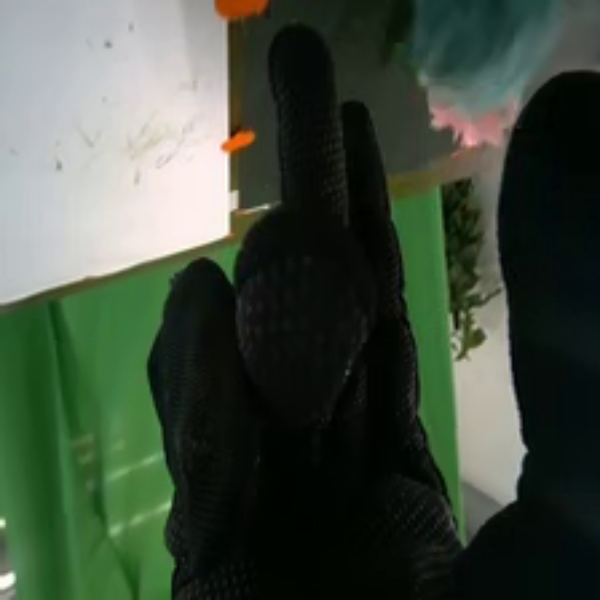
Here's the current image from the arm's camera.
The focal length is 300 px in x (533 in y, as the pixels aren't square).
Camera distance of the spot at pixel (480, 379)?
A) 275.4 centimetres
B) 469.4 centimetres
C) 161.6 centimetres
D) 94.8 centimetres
A)
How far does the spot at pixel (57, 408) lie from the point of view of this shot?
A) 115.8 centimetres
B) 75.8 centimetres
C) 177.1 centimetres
A)
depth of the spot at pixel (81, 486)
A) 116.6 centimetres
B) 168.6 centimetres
A)
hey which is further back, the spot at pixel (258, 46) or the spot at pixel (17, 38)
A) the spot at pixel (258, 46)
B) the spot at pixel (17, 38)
A)
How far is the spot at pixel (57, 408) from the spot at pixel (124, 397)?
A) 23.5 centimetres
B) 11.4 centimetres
A)
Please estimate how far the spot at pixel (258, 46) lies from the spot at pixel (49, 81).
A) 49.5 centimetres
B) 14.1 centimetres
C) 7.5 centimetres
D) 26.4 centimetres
C)
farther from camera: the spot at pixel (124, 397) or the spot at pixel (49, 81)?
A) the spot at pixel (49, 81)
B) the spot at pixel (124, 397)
B)
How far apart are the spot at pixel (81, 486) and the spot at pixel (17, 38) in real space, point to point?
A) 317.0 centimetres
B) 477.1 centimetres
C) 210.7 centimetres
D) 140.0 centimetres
D)
